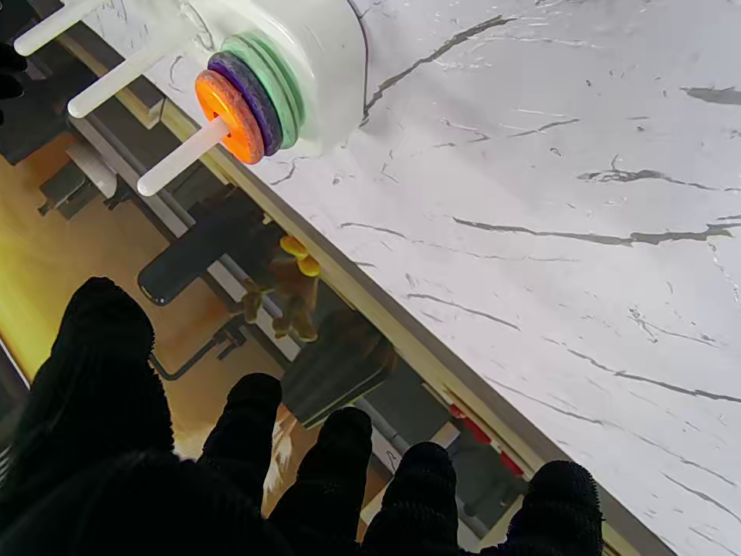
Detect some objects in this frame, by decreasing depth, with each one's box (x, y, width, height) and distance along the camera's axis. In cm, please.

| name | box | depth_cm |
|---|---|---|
| yellow object | [279, 236, 30, 23] | 74.3 |
| yellow object | [297, 256, 24, 21] | 72.6 |
| orange ring | [195, 70, 69, 94] | 19.9 |
| purple ring | [208, 52, 75, 104] | 19.4 |
| mint green ring | [221, 36, 78, 114] | 19.3 |
| white peg stand | [15, 0, 351, 195] | 18.2 |

